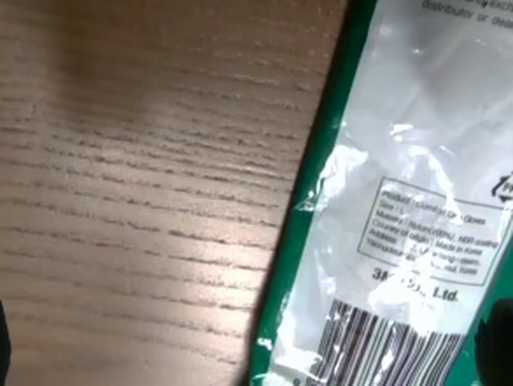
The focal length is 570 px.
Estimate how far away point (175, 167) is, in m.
0.15
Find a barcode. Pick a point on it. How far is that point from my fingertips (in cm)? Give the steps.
Where the fingertips would meet: pixel (234, 329), depth ≈ 9.5 cm
Barcode: pixel (382, 364), depth ≈ 15.8 cm
Ahead = object depth - fingertip depth = 15.8 - 9.5 = 6.3 cm
Right of the fingertips ≈ 4.1 cm
Down from the fingertips ≈ 3.2 cm
Distance = sqrt(ahead^2 + right^2 + down^2) = sqrt(6.3^2 + 4.1^2 + 3.2^2) = 8.2 cm
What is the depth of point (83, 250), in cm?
15.6
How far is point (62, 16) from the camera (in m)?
0.13
